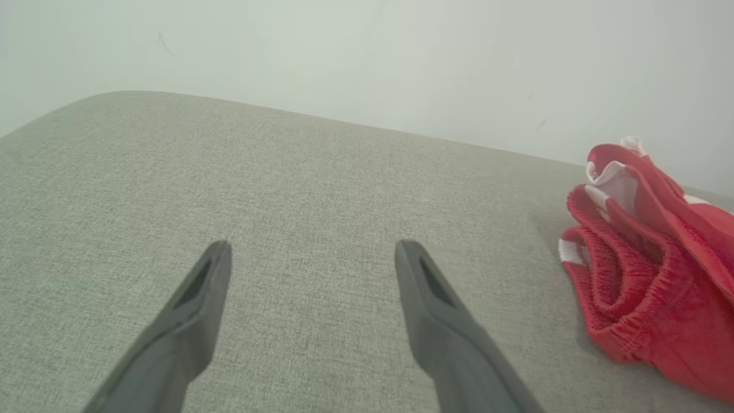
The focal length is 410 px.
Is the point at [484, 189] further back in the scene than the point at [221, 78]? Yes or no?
No.
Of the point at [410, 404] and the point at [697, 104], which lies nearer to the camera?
Closer: the point at [410, 404]
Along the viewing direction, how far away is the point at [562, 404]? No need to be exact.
That's 20 cm.
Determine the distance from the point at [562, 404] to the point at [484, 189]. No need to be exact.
approx 20 cm
